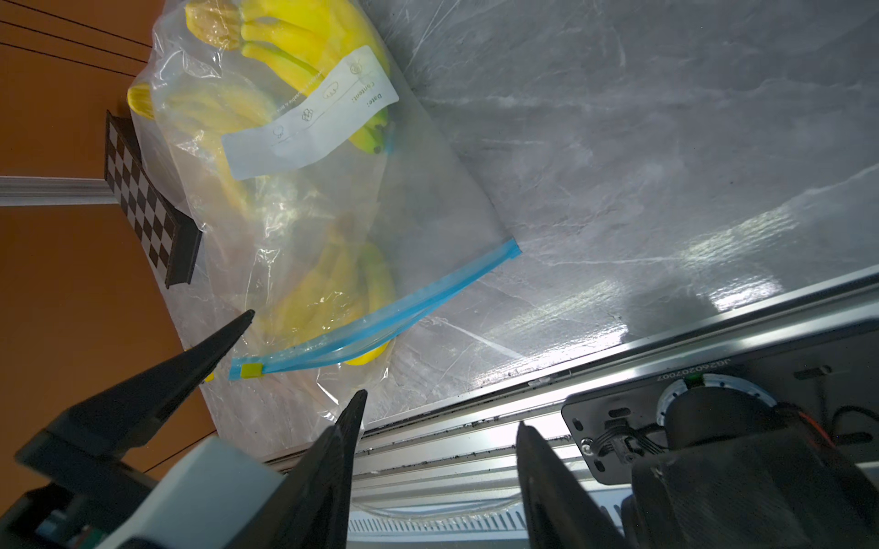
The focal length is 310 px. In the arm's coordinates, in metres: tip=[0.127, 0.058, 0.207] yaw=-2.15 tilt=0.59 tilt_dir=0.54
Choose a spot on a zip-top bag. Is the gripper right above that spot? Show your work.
Zip-top bag: pixel (428, 229)
Where the gripper would land: (555, 287)
Offset right in the picture ≈ -0.126 m
Offset up in the picture ≈ 0.039 m
Picture right, in the arm's axes = (cos(yaw), sin(yaw)) = (cos(-2.15), sin(-2.15)) = (-0.547, -0.837)
Picture up, in the arm's axes = (-sin(yaw), cos(yaw)) = (0.837, -0.547)
Move = offset right · picture right + offset up · picture up = -0.126 · (-0.547, -0.837) + 0.039 · (0.837, -0.547) = (0.102, 0.084) m
Goal = tip + move = (0.127, 0.058) + (0.102, 0.084) = (0.229, 0.142) m
Distance to move = √(0.102² + 0.084²) = 0.132 m
Lined up (within 0.02 m)? 0.132 ≥ 0.02, so no
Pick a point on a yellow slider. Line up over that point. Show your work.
Yellow slider: pixel (250, 371)
Where the gripper would land: (555, 287)
Offset right in the picture ≈ -0.165 m
Offset up in the picture ≈ -0.042 m
Picture right, in the arm's axes = (cos(yaw), sin(yaw)) = (cos(-2.15), sin(-2.15)) = (-0.547, -0.837)
Picture up, in the arm's axes = (-sin(yaw), cos(yaw)) = (0.837, -0.547)
Move = offset right · picture right + offset up · picture up = -0.165 · (-0.547, -0.837) + (-0.042) · (0.837, -0.547) = (0.055, 0.161) m
Goal = tip + move = (0.127, 0.058) + (0.055, 0.161) = (0.182, 0.219) m
Distance to move = √(0.055² + 0.161²) = 0.170 m
Lined up before moving (within 0.02 m)? 0.170 ≥ 0.02, so no
